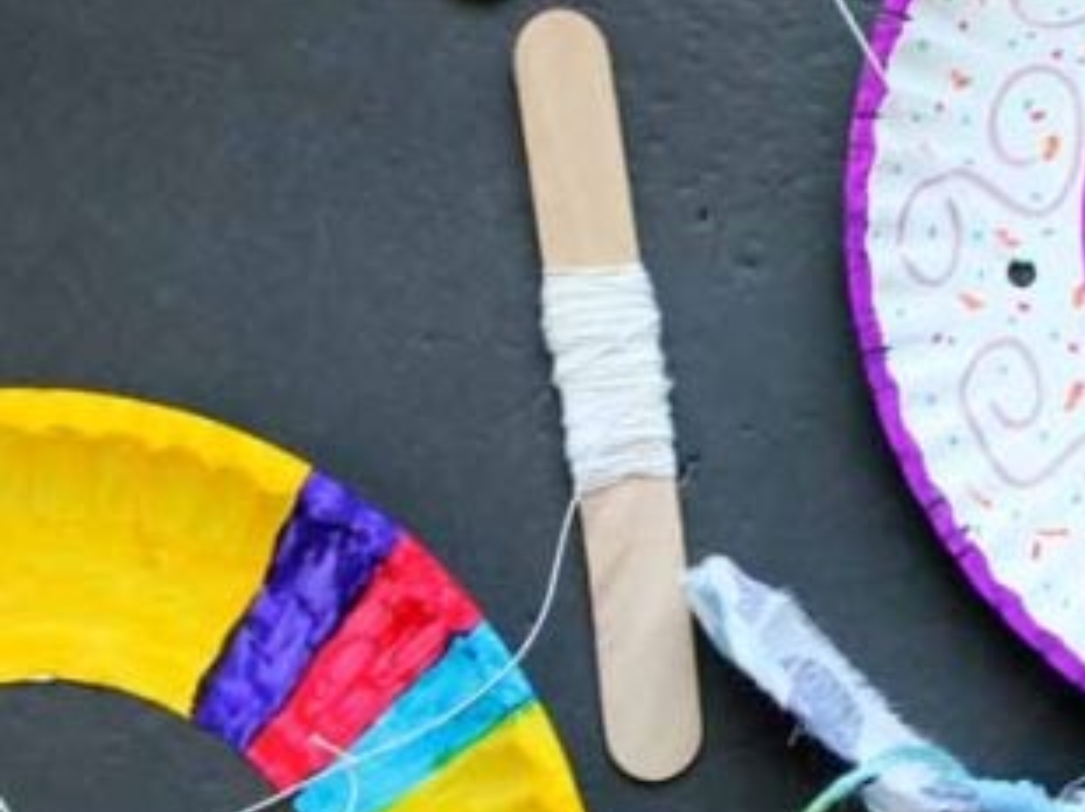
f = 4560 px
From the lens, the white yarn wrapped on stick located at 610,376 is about 35.1 inches away.
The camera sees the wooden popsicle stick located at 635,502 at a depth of 35.2 inches.
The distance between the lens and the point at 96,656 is 35.1 inches.
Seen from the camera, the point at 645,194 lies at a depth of 35.5 inches.
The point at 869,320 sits 34.9 inches from the camera.
